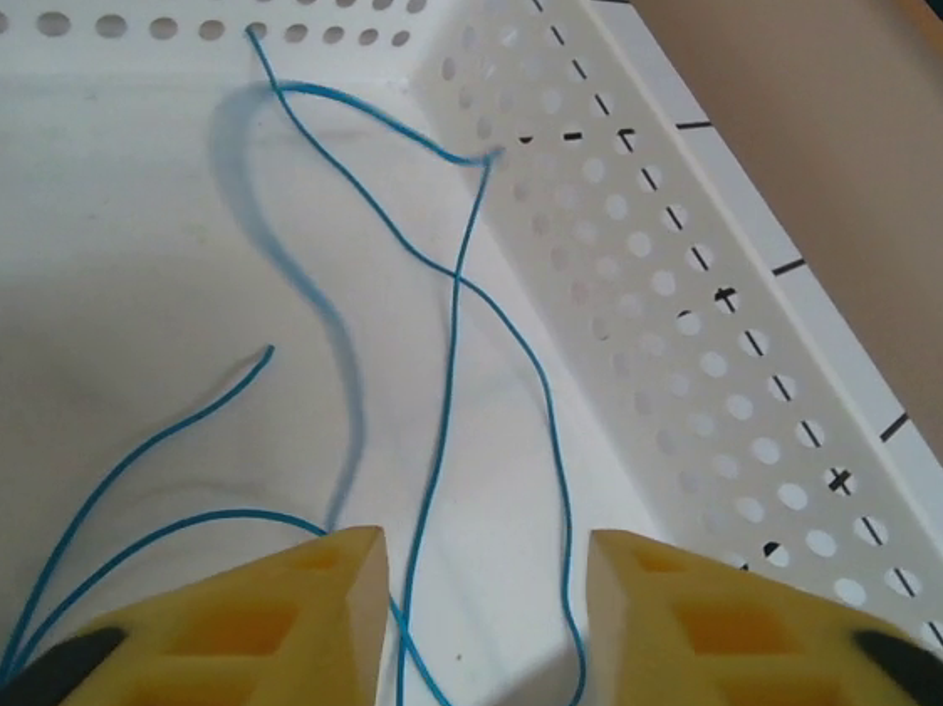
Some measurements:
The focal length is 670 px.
lateral move to align with the white basket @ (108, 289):
left by 10.0 centimetres
the white basket along-axis offset from fingertips:
9.1 centimetres
